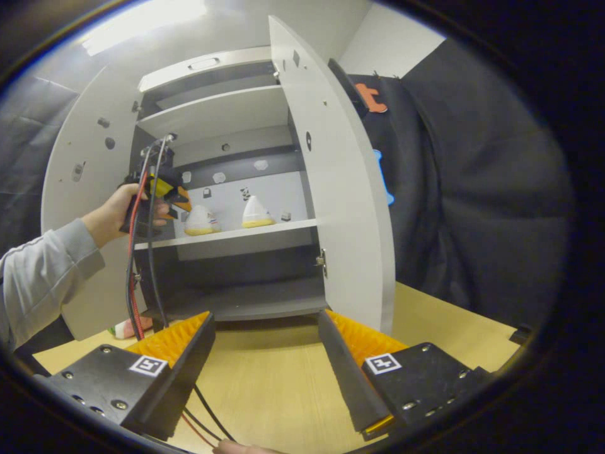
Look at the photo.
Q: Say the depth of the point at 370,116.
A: 88.3cm
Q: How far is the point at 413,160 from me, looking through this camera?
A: 86.9cm
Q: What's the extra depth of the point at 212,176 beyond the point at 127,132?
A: 33.1cm
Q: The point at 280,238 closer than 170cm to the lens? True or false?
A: True
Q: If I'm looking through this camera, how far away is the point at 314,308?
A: 38.0cm
